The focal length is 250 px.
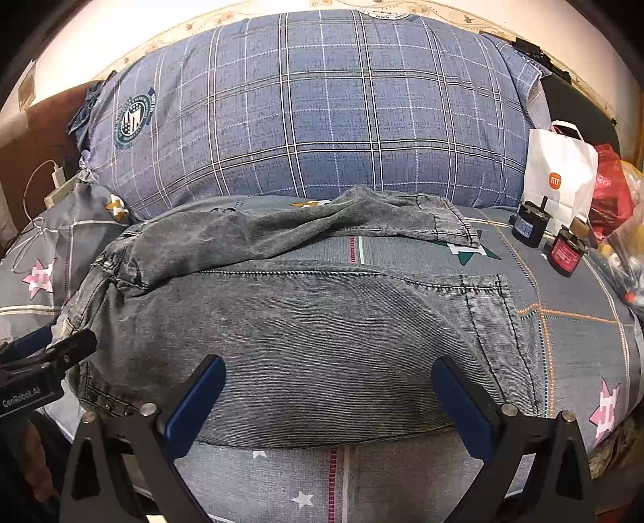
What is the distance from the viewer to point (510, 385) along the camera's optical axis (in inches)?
6.37

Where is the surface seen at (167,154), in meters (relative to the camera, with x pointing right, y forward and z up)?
(-0.346, 0.414, 0.277)

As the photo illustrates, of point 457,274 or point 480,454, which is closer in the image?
point 480,454

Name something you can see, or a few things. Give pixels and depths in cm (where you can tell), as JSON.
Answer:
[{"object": "hem", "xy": [495, 322], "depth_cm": 21.2}, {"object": "bed", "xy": [564, 342]}]

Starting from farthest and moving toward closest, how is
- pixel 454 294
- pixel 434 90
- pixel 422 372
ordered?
pixel 434 90 > pixel 454 294 > pixel 422 372

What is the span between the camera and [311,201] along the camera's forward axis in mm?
439

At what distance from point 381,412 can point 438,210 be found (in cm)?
32.1

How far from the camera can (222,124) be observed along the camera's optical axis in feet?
1.306

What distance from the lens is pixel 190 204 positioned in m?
0.450

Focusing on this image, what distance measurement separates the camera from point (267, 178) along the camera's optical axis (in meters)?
0.460

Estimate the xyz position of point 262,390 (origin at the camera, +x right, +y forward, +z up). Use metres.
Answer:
(-0.051, 0.184, -0.090)

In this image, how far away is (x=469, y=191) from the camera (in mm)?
458

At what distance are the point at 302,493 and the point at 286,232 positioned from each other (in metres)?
0.288

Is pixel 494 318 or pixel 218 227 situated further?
pixel 218 227

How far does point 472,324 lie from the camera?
215 millimetres

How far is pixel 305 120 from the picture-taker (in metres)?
0.401

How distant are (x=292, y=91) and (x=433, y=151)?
0.995 ft

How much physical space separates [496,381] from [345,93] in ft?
1.654
